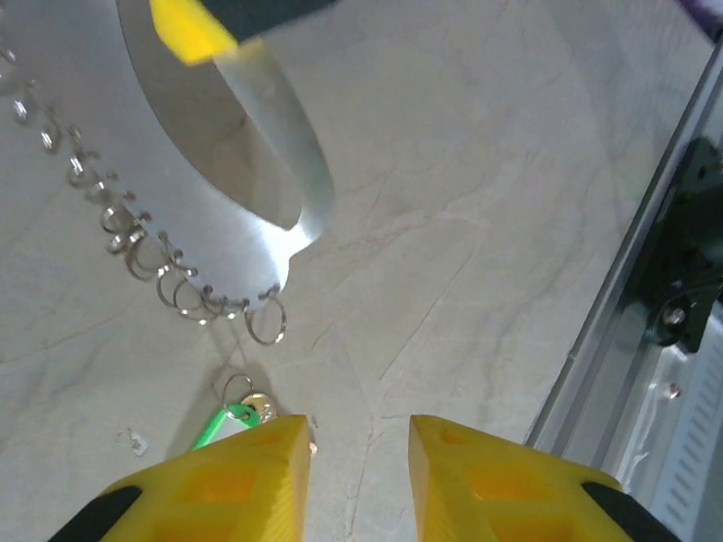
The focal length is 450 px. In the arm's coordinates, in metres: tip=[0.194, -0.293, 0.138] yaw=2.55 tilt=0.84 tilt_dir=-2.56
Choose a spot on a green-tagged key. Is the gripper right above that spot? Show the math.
Green-tagged key: pixel (250, 412)
Spot straight below the gripper: (252, 424)
Offset right in the image ≈ -0.001 m
Offset up in the image ≈ 0.005 m
Image right, in the arm's axes = (cos(yaw), sin(yaw)) = (cos(2.55), sin(2.55)) = (-0.830, 0.558)
Image up, in the arm's axes = (-sin(yaw), cos(yaw)) = (-0.558, -0.830)
Move = offset right * image right + offset up * image up = -0.001 * (-0.830, 0.558) + 0.005 * (-0.558, -0.830) = (-0.002, -0.005) m
Target = tip + move = (0.194, -0.293) + (-0.002, -0.005) = (0.192, -0.298) m
Distance to move = sqrt((-0.002)^2 + (-0.005)^2) = 0.005 m
Lined up (within 0.02 m)? 0.005 < 0.02, so yes
